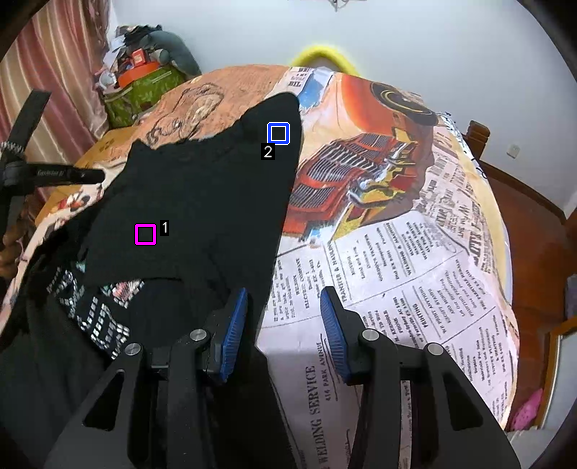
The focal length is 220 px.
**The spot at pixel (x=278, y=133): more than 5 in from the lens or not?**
yes

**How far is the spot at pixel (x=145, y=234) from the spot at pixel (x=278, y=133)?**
About 6.0 in, straight-line.

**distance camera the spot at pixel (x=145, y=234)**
Depth: 6.2 in.

